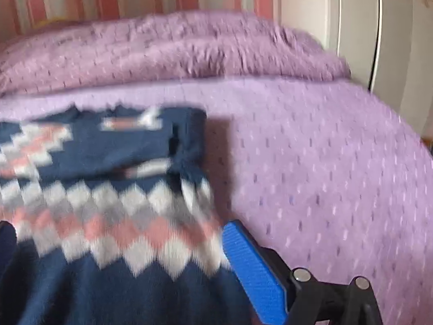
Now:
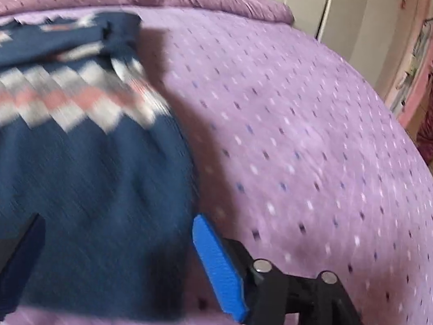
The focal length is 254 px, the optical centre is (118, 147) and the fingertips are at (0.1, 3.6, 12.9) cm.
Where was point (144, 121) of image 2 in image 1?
[209, 269]
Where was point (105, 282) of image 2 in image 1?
out of view
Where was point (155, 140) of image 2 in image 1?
[218, 293]
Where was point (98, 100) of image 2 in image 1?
[168, 239]
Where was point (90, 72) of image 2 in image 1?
[159, 197]
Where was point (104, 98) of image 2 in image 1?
[173, 237]
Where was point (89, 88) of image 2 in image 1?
[159, 221]
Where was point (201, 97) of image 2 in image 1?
[266, 220]
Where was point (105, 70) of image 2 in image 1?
[174, 195]
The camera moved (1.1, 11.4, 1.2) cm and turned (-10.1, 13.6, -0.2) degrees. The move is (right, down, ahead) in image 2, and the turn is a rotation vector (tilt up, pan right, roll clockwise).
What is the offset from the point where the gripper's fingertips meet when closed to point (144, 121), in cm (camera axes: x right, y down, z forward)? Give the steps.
Same point in image 1: (209, 269)
Lens distortion: too large to triangulate
Depth ≈ 26.7 cm
Right of the camera = (x - centre x) * depth / focal length = (144 - 118) * 26.7 / 254 = 2.7 cm
Down from the camera = (y - centre y) * depth / focal length = (121 - 147) * 26.7 / 254 = -2.7 cm
From the fingertips = (right, down, depth) - fingertips = (2.7, -2.7, 26.7) - (0.1, 3.6, 12.9) = (2.6, -6.3, 13.8) cm
Between the fingers? no
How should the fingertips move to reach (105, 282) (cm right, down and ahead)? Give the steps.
Same point in image 1: out of view, so can't triangulate
Depth ≈ 14.0 cm
Right of the camera ≈ -0.8 cm
Down from the camera ≈ 8.3 cm
From the fingertips = (right, down, depth) - fingertips = (-0.8, 8.3, 14.0) - (0.1, 3.6, 12.9) = (-0.9, 4.7, 1.1) cm
Between the fingers? no
